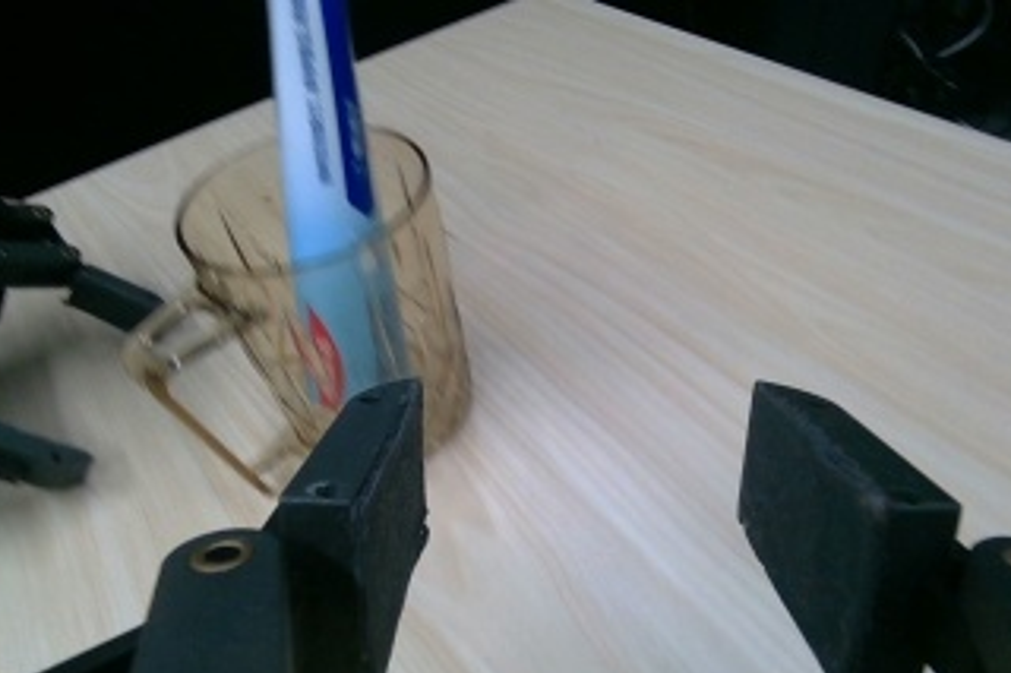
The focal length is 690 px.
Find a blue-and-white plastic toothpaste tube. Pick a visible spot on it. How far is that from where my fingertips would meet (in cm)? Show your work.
Where the fingertips would meet: at (571, 418), depth ≈ 11.2 cm
Blue-and-white plastic toothpaste tube: at (342, 282), depth ≈ 19.4 cm
Forward = object depth − fingertip depth = 19.4 − 11.2 = 8.2 cm
Right of the fingertips ≈ -5.8 cm
Down from the fingertips ≈ -3.4 cm
Distance = √(forward² + right² + down²) = √(8.2² + (-5.8)² + (-3.4)²) = 10.6 cm
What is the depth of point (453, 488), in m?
0.251
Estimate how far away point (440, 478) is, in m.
0.255
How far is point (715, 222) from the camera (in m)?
0.338
